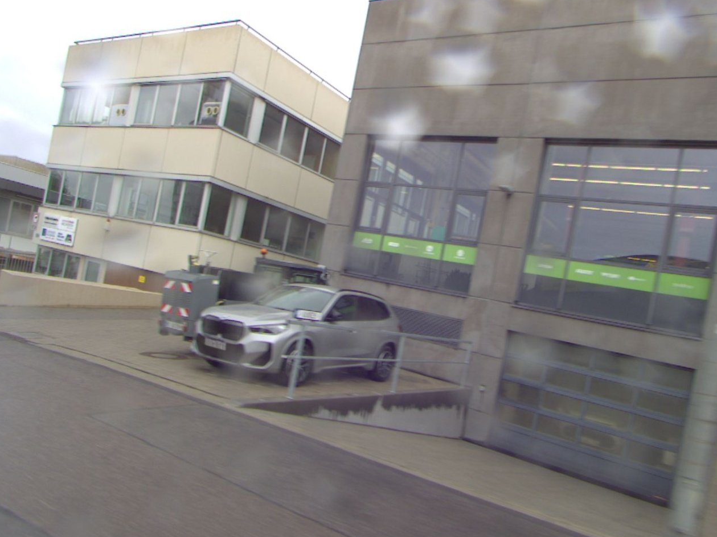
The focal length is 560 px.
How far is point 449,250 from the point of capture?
524 inches

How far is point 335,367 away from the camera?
31.3 ft

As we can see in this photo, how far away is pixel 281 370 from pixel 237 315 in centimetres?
104

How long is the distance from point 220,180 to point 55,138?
390 inches

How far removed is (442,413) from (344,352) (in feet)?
9.10

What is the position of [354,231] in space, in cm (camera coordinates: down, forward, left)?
(-92, 1495, 9)

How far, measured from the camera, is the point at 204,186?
74.3 feet

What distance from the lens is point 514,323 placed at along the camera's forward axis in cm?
1192

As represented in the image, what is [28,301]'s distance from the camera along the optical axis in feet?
47.1

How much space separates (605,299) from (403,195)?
74.5ft

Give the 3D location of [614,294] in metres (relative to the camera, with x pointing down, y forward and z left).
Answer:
(0.51, 11.09, -5.18)

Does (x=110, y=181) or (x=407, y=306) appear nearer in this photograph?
(x=407, y=306)

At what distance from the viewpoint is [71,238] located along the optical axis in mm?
22221

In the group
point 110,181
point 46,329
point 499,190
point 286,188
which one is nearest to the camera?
point 46,329

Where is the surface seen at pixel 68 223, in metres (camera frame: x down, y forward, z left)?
(-1.64, 22.62, 11.21)

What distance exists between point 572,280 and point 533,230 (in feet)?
4.53

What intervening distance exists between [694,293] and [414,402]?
5.66 meters

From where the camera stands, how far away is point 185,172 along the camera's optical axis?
19.0 metres

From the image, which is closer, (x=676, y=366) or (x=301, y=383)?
(x=301, y=383)

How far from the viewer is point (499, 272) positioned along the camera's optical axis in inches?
484

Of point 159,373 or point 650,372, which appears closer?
point 159,373

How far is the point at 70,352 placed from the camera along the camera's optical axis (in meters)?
9.00

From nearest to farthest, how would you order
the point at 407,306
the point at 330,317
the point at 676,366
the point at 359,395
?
the point at 359,395 → the point at 330,317 → the point at 676,366 → the point at 407,306
